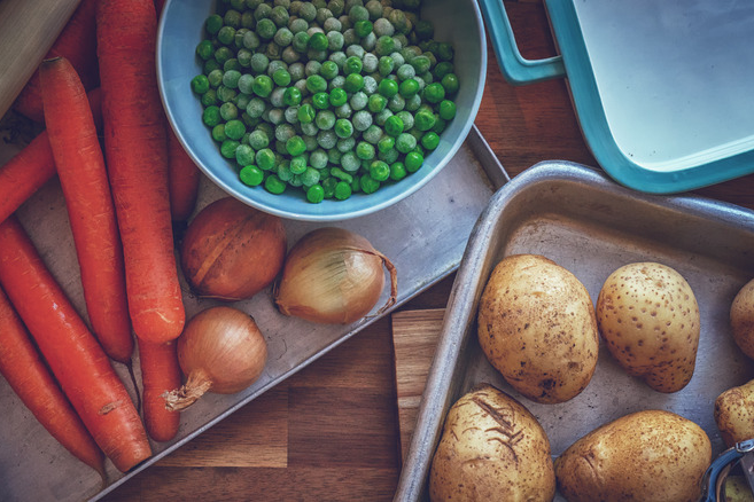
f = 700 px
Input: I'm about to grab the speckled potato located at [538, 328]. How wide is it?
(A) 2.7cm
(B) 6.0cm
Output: (B) 6.0cm
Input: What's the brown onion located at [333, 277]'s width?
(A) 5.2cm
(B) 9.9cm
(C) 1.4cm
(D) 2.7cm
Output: (A) 5.2cm
